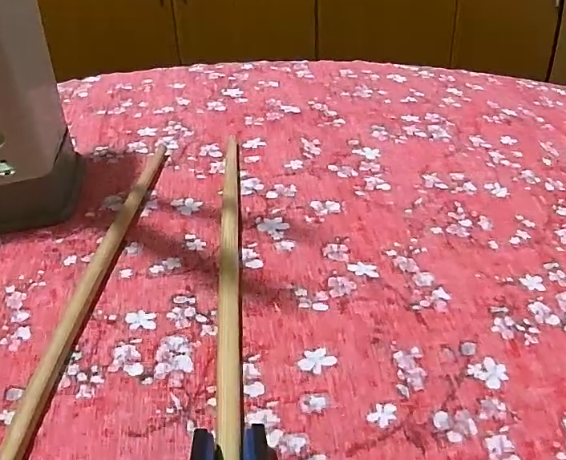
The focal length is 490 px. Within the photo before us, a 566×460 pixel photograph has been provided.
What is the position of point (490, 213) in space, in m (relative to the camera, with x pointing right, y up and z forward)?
(0.094, 0.010, 0.211)

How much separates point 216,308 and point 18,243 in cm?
9.8

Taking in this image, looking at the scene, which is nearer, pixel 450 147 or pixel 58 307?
pixel 58 307

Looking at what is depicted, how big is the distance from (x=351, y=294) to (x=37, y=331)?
4.34 inches

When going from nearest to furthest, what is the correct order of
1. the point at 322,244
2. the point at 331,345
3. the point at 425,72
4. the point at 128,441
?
1. the point at 128,441
2. the point at 331,345
3. the point at 322,244
4. the point at 425,72

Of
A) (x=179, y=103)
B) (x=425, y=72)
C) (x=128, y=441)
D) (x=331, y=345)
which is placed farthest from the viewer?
(x=425, y=72)

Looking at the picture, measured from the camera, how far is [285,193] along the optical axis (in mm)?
217

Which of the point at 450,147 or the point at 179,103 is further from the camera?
the point at 179,103

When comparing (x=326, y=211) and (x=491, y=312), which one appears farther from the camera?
(x=326, y=211)

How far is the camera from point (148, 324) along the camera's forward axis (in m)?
0.158

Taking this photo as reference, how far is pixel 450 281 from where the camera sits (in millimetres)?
176

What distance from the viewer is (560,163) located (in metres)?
0.255

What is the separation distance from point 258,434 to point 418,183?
0.503 ft

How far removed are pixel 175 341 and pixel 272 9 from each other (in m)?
1.290

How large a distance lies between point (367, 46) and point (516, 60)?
0.518 m

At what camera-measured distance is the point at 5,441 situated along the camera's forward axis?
0.117 meters

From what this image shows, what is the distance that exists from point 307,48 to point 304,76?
1.120 metres

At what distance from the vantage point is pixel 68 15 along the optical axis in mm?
1168

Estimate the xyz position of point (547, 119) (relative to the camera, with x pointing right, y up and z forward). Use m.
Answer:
(0.181, 0.082, 0.300)

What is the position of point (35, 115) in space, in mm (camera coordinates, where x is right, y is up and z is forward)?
(-97, 50, 178)

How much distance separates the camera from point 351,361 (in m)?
0.147

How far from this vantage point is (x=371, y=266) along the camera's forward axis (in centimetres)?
18.1

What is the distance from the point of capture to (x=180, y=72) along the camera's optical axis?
1.066ft
